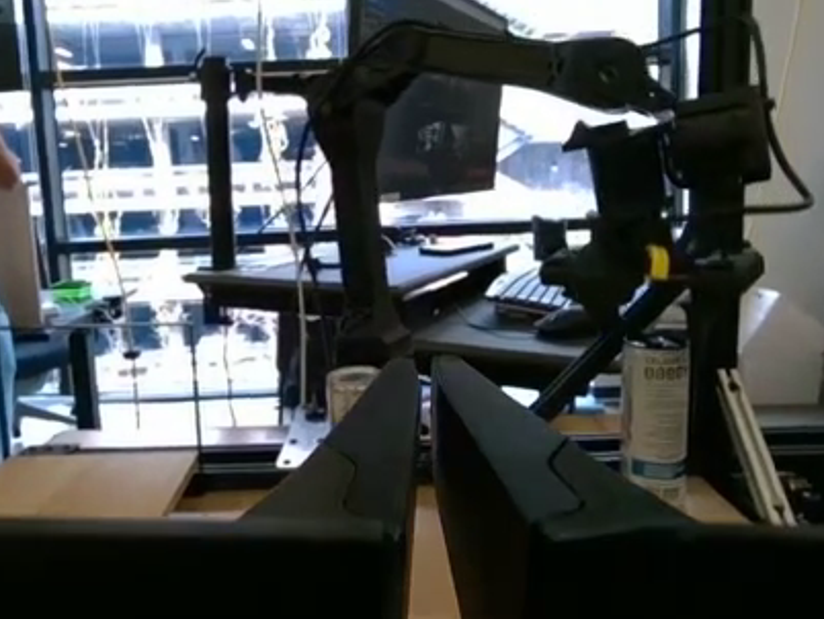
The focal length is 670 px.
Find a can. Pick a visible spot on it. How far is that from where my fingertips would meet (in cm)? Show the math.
Where the fingertips would meet: pixel (416, 385), depth ~ 11.0 cm
Can: pixel (656, 353), depth ~ 59.1 cm
Forward = object depth - fingertip depth = 59.1 - 11.0 = 48.1 cm
Right of the fingertips ~ 26.0 cm
Down from the fingertips ~ 5.6 cm
Distance = sqrt(forward**2 + right**2 + down**2) = sqrt(48.1**2 + 26.0**2 + 5.6**2) = 55.0 cm
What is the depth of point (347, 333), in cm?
67.0
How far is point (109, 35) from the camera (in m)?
3.024
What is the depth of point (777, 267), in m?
3.045
